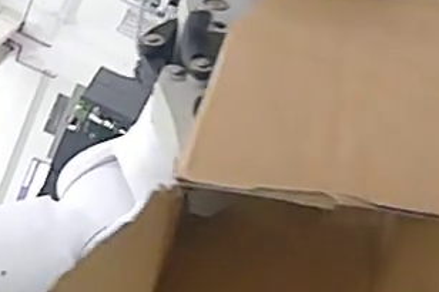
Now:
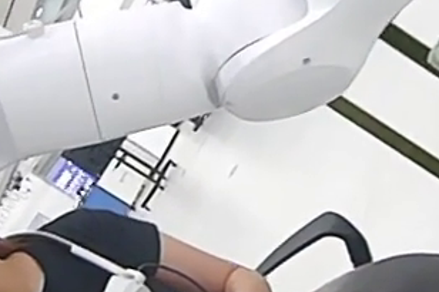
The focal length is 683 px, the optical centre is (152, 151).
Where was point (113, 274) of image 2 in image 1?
out of view
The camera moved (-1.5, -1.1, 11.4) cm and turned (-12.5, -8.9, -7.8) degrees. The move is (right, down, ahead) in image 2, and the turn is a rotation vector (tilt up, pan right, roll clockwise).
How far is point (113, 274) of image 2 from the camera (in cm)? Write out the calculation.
In image 1: out of view, so can't triangulate
Depth by eye ≈ 84.3 cm
